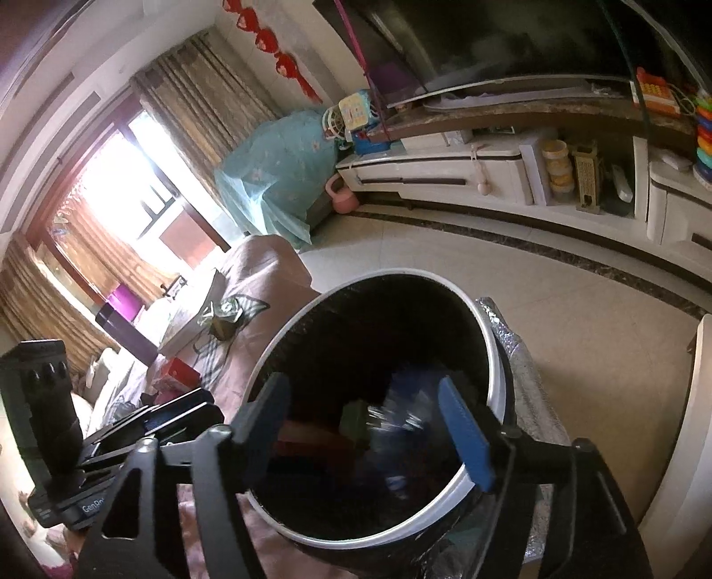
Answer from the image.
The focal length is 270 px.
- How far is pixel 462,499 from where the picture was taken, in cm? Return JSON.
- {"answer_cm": 9.7}
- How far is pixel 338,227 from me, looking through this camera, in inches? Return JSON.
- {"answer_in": 64.6}
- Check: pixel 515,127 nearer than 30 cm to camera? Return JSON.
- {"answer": false}
